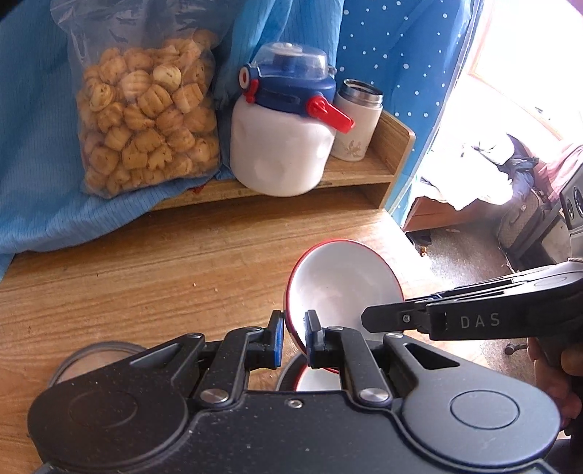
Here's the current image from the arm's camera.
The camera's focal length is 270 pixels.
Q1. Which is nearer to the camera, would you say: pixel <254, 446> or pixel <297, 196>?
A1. pixel <254, 446>

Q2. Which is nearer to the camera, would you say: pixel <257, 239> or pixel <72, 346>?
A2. pixel <72, 346>

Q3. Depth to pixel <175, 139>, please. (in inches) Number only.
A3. 9.2

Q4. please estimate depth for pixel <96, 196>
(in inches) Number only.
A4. 9.7

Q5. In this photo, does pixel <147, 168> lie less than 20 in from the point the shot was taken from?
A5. yes

